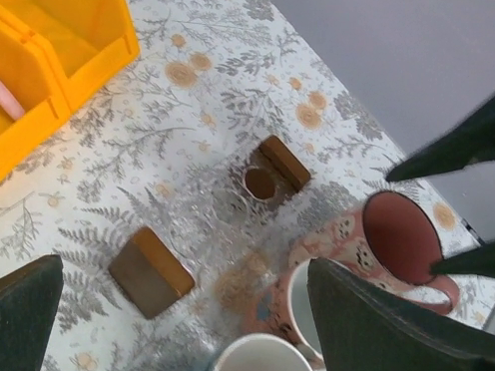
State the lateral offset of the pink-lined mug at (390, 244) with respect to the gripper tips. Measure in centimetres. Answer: 18.9 cm to the right
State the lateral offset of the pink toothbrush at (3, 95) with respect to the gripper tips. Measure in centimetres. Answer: 16.9 cm to the left
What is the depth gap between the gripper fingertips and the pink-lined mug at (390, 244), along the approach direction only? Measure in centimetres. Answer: 15.2 cm
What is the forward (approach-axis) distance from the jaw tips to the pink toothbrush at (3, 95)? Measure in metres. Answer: 0.244 m
